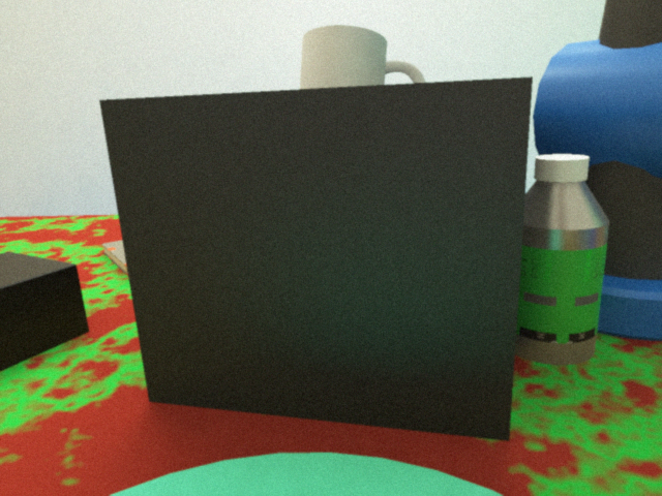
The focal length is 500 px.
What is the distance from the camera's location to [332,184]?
0.755 ft

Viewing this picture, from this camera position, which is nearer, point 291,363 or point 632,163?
point 291,363

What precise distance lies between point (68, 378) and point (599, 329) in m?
0.358

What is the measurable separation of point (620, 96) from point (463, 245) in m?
0.187

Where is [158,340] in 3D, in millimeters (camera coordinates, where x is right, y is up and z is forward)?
(-96, -52, 279)

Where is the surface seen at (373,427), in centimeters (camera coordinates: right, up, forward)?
(2.2, -9.4, 26.1)

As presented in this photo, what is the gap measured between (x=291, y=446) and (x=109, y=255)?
1.411 feet

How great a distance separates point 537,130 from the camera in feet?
1.223

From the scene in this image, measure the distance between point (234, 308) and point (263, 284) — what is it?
2.2cm

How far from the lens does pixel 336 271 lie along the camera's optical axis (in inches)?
9.52

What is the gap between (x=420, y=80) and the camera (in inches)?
16.01

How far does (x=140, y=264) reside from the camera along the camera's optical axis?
26.7 centimetres

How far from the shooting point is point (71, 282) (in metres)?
0.373

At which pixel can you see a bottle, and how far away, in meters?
(561,264), 0.295 meters

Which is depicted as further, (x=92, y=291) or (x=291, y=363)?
(x=92, y=291)

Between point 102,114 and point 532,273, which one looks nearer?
point 102,114

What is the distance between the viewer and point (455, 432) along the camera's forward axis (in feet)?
0.824

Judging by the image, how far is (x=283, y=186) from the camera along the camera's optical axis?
236 mm
